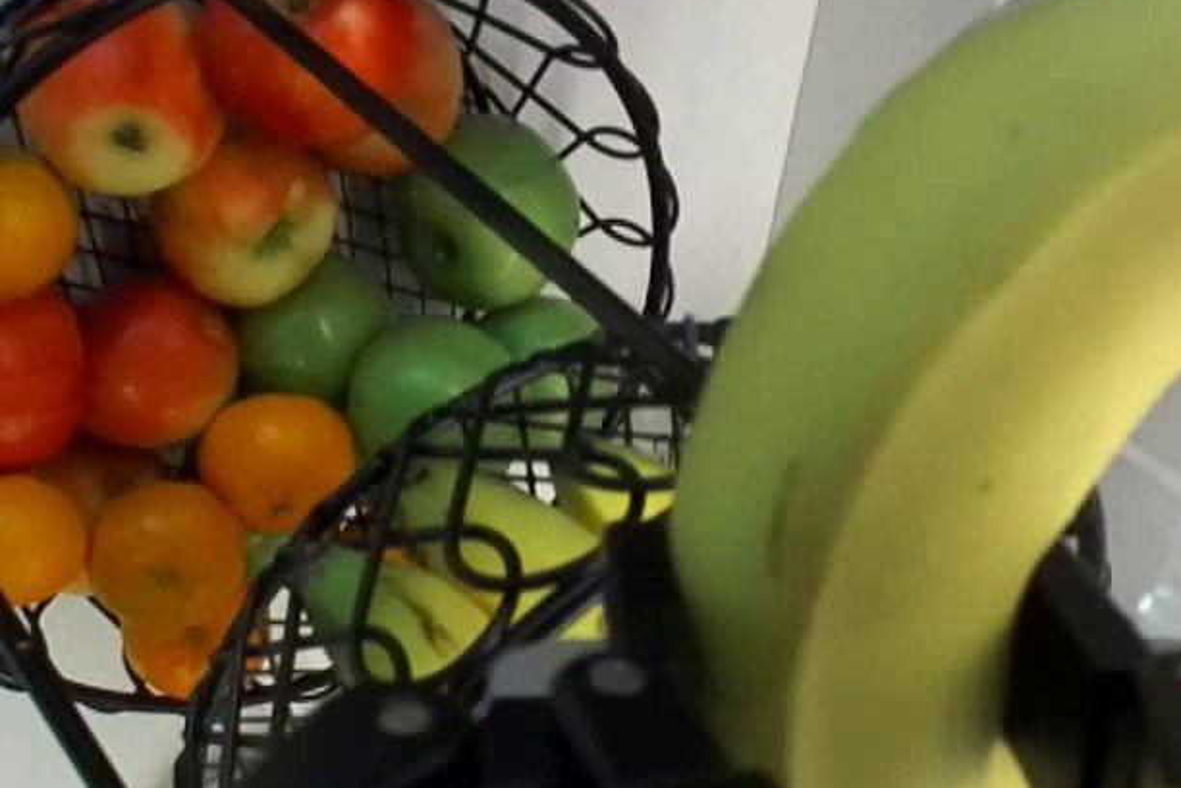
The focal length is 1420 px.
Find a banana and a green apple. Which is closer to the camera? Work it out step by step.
Banana: pixel (423, 611), depth ≈ 26.6 cm
Green apple: pixel (302, 337), depth ≈ 52.2 cm
Compare the depths: 26.6 < 52.2
Closer: banana
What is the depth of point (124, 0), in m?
0.381
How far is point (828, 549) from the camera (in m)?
0.134
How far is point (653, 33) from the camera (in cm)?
61.3
